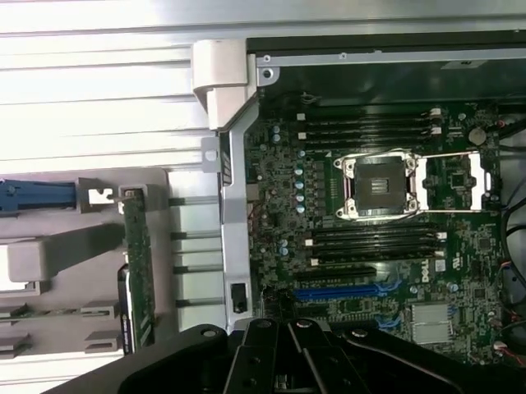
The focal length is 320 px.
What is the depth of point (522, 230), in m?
0.383
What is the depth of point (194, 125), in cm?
37.4
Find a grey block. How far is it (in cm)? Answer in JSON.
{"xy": [37, 258], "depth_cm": 23.0}
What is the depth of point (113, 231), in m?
0.369
